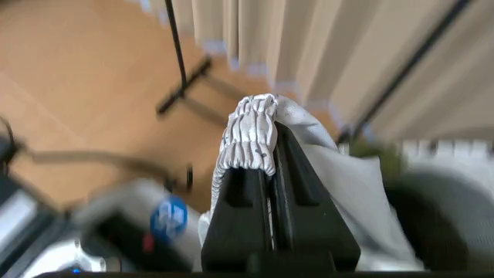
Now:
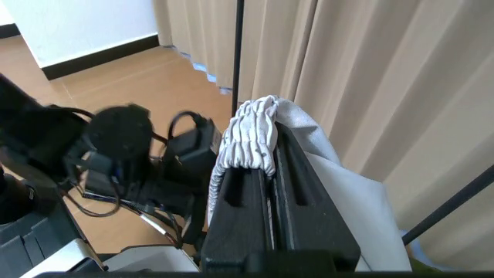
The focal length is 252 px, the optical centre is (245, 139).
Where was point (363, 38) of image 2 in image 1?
out of view
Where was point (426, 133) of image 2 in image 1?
[372, 16]
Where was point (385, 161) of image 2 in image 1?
[336, 56]
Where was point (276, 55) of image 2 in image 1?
out of view
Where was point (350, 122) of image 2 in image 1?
[298, 20]
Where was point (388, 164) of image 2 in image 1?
[340, 59]
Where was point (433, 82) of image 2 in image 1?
out of view
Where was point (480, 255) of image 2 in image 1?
[421, 126]
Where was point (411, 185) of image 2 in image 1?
[362, 75]
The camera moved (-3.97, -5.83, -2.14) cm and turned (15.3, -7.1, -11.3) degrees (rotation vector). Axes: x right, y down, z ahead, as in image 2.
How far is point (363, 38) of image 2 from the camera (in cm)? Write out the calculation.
In image 1: out of view, so can't triangulate
Depth ≈ 72.8 cm
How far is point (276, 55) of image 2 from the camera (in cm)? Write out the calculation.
In image 1: out of view, so can't triangulate
Depth ≈ 108.3 cm
